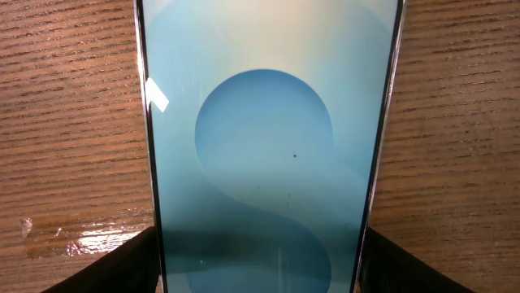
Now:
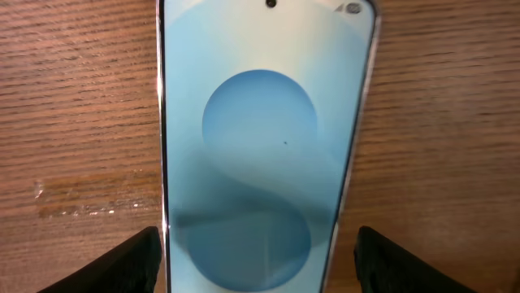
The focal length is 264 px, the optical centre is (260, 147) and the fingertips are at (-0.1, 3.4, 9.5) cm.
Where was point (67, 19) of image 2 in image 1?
[50, 47]
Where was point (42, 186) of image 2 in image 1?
[30, 225]
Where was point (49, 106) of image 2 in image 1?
[34, 140]
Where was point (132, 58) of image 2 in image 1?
[121, 87]
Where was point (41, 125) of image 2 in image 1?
[26, 161]
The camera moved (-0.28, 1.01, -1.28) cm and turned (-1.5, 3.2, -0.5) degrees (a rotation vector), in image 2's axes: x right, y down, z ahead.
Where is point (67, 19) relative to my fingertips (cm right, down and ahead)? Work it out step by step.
In image 1: (50, 47)
Lens distortion: small
Corrected for the turn = (50, 47) rotated by (1.5, -3.2, 0.5) degrees = (23, 32)
Shift in x = 23 - 67 = -44 px
Pixels from centre = 23 - 260 = -237 px
Depth = (focal length * move right - pixels from centre * move ahead) / shift = (264 * (-0.28) - (-237) * (-1.28)) / (-44) = (-73.92 - 303.36) / (-44) = -377.28 / (-44) = 8.6 cm
Right of the camera = (x - centre x) * depth / focal length = (67 - 260) * 8.6 / 264 = -6.3 cm
Down from the camera = (y - centre y) * depth / focal length = (19 - 147) * 8.6 / 264 = -4.2 cm
From the fingertips = (right, down, depth) - fingertips = (-6.3, -4.2, 8.6) - (-0.1, 3.4, 9.5) = (-6.2, -7.6, -0.9) cm
Between the fingers? no
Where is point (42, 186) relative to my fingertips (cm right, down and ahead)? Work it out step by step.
In image 1: (30, 225)
Lens distortion: small
Corrected for the turn = (30, 225) rotated by (1.5, -3.2, 0.5) degrees = (4, 219)
Shift in x = 4 - 42 = -38 px
Pixels from centre = 4 - 260 = -256 px
Depth = (focal length * move right - pixels from centre * move ahead) / shift = (264 * (-0.28) - (-256) * (-1.28)) / (-38) = (-73.92 - 327.68) / (-38) = -401.6 / (-38) = 10.6 cm
Right of the camera ~ -8.9 cm
Down from the camera ~ 1.6 cm
From the fingertips = (right, down, depth) - fingertips = (-8.9, 1.6, 10.6) - (-0.1, 3.4, 9.5) = (-8.8, -1.8, 1.1) cm
Between the fingers? no
